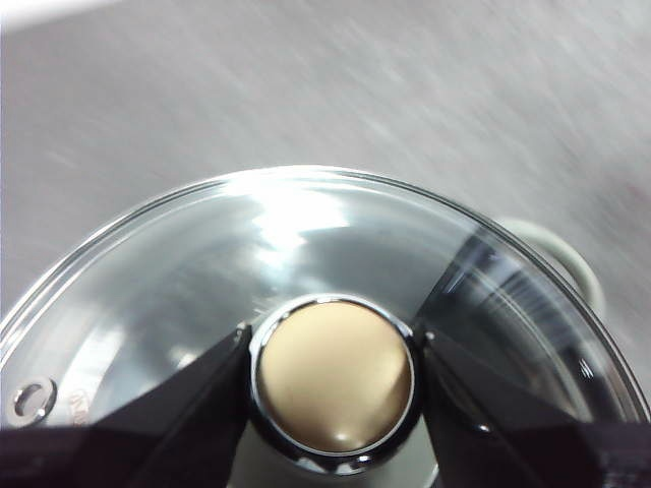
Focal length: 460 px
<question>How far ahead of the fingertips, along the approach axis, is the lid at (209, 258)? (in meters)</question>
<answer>0.079</answer>
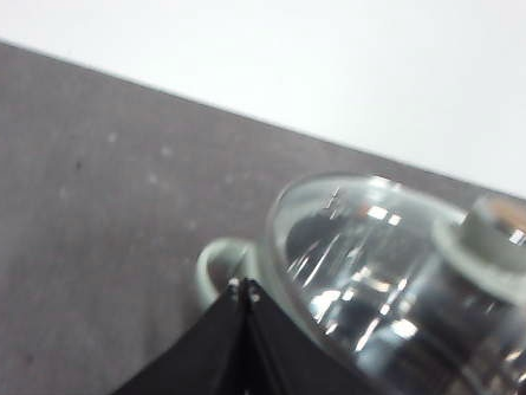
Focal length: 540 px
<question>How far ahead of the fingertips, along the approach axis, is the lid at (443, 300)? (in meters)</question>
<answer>0.161</answer>
